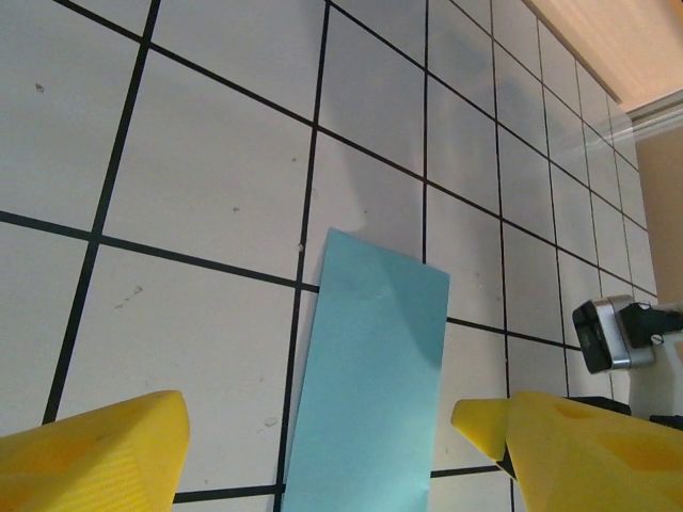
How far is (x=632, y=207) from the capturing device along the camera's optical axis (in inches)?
23.72

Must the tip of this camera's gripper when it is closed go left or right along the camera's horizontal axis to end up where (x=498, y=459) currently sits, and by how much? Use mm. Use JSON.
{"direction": "right", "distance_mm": 81}

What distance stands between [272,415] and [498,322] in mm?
212

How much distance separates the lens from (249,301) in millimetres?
209

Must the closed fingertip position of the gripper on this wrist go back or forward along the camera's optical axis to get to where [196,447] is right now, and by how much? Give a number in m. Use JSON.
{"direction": "forward", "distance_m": 0.087}

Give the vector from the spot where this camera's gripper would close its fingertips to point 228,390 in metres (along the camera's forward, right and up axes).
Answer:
(0.101, -0.053, -0.027)

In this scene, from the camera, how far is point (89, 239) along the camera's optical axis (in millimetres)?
171

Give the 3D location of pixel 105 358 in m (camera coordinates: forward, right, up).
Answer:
(0.166, -0.093, -0.040)

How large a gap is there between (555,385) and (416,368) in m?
0.183

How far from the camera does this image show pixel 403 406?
0.259 meters

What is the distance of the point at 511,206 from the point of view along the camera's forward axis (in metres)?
0.387

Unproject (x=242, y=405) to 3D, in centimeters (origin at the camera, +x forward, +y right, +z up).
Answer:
(19.7, -4.5, -6.9)

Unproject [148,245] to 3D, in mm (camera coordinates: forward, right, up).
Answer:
(185, -84, 6)

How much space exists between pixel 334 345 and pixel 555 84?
464 millimetres

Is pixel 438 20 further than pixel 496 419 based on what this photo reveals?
Yes

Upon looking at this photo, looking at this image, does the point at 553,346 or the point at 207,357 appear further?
the point at 553,346

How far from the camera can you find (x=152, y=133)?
19.5cm

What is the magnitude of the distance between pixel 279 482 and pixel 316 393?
4.6 centimetres

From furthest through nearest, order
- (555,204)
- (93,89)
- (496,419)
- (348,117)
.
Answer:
1. (555,204)
2. (348,117)
3. (496,419)
4. (93,89)

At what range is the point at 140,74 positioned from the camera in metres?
0.197

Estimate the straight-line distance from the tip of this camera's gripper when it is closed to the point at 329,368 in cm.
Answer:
14.0

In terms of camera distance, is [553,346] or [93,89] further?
[553,346]

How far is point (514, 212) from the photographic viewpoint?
1.278ft

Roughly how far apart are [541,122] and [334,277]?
355mm

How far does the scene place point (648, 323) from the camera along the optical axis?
0.229 meters

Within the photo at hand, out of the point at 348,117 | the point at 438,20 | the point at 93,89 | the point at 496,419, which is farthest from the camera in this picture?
the point at 438,20

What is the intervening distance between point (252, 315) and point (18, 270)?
96mm
